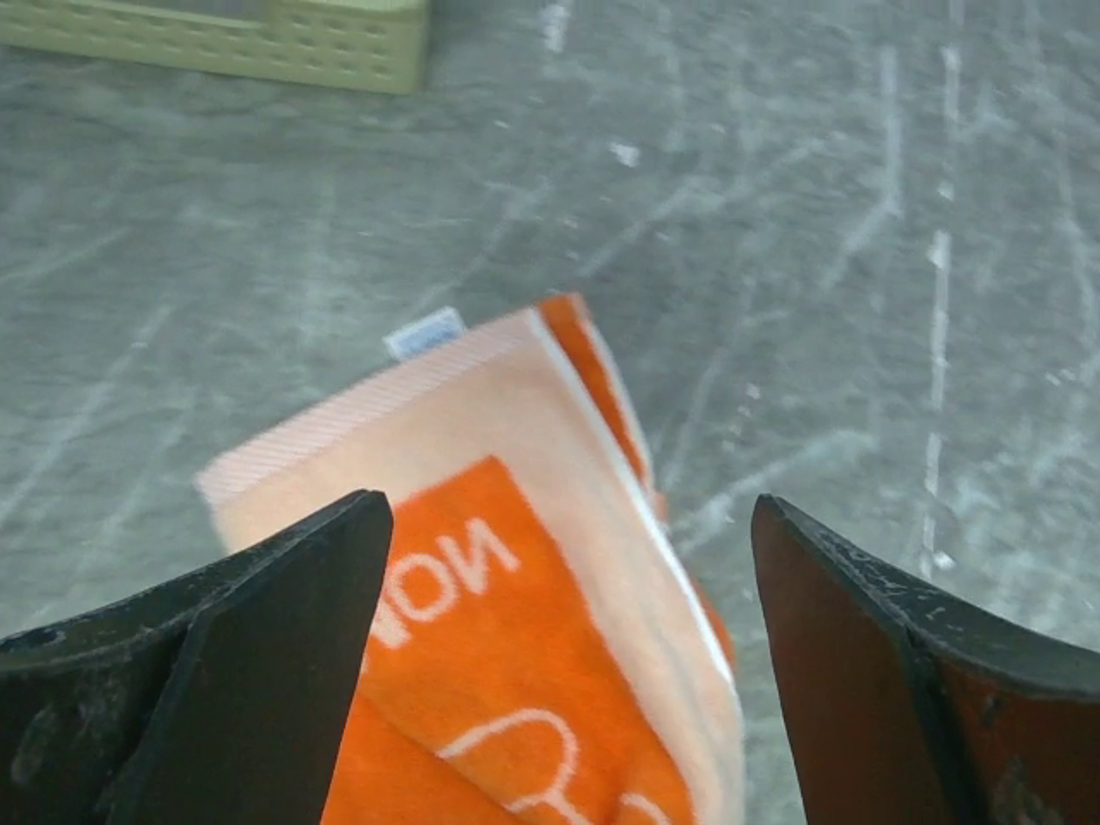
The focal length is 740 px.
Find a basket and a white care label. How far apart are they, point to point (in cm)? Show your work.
Basket: at (346, 43), depth ~ 31.3 cm
White care label: at (437, 327), depth ~ 34.3 cm
Offset across the image ~ 12.2 cm
Depth offset = 34.3 - 31.3 = 3.0 cm
Distance = sqrt(offset across the image**2 + depth offset**2) = sqrt(12.2**2 + 3.0**2) = 12.6 cm
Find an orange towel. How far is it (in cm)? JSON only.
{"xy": [543, 714], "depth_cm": 28.6}
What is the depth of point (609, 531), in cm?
31.7
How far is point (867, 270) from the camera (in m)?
0.388
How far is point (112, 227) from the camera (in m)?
0.324
